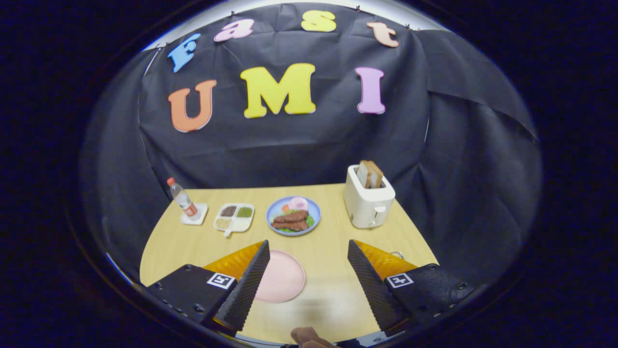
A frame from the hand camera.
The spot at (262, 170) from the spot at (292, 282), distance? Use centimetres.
Looks like 65.5 cm.
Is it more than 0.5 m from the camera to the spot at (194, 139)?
yes
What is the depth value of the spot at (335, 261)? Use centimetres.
It's roughly 40.6 cm from the lens.
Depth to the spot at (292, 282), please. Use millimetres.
I'd estimate 332 mm.
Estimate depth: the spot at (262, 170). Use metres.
About 0.823 m.
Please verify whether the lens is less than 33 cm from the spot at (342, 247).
no
